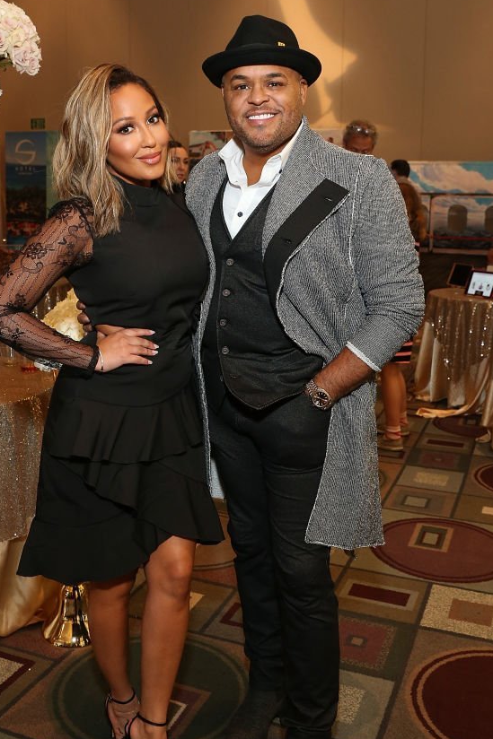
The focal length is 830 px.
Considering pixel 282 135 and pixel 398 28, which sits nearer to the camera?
pixel 282 135

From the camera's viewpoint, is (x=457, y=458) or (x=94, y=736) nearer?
(x=94, y=736)

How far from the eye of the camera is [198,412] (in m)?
2.03

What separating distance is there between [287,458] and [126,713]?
833 millimetres

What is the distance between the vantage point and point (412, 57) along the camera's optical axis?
8.30 metres

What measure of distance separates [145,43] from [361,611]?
8276 mm

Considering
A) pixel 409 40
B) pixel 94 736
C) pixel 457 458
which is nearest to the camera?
pixel 94 736

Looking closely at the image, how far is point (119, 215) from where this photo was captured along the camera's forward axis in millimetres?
1796

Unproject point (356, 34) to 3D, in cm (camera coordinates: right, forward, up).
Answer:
(110, 848, 335)

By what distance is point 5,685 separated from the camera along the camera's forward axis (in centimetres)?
245

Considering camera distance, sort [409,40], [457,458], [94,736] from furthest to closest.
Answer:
[409,40] → [457,458] → [94,736]

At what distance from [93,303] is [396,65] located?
7.36 meters

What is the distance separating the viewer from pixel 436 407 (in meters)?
5.99

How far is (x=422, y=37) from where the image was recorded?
27.0 ft

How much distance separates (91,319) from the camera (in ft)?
6.14

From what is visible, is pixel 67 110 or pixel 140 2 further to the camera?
pixel 140 2

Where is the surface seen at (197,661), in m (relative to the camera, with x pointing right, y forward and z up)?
(-0.16, 2.60, -0.93)

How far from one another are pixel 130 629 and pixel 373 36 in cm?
720

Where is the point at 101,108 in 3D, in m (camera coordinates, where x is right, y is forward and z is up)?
(-0.30, 1.75, 0.54)

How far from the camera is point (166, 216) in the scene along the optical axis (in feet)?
6.19

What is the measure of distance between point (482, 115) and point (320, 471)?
7.04 metres

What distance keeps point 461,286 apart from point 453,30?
10.8ft

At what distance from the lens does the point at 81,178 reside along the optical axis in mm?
1783
